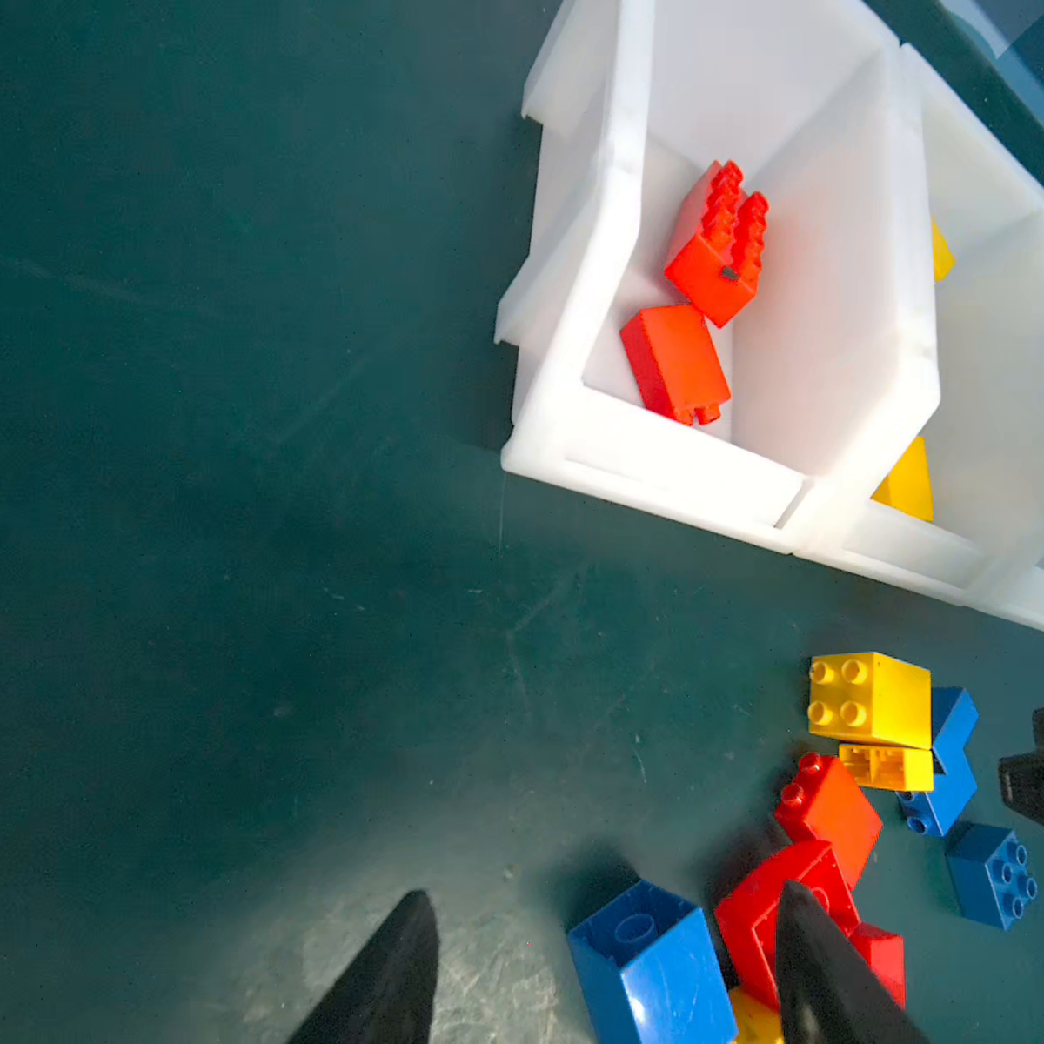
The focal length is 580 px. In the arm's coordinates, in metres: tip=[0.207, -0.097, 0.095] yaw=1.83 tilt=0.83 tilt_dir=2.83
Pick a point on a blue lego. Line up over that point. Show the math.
Blue lego: pixel (645, 962)
Where the gripper would land: (442, 807)
Gap right in the image ~ 0.050 m
Gap up in the image ~ -0.038 m
Image right, in the arm's axes = (cos(yaw), sin(yaw)) = (cos(1.83), sin(1.83)) = (-0.256, 0.967)
Image up, in the arm's axes = (-sin(yaw), cos(yaw)) = (-0.967, -0.256)
Move = gap right * image right + gap up * image up = 0.050 * (-0.256, 0.967) + (-0.038) * (-0.967, -0.256) = (0.024, 0.058) m
New position = tip + move = (0.207, -0.097) + (0.024, 0.058) = (0.231, -0.039) m
Length of the move = sqrt(0.024**2 + 0.058**2) = 0.063 m
Lined up to begin with (within 0.02 m)? 0.063 >= 0.02, so no
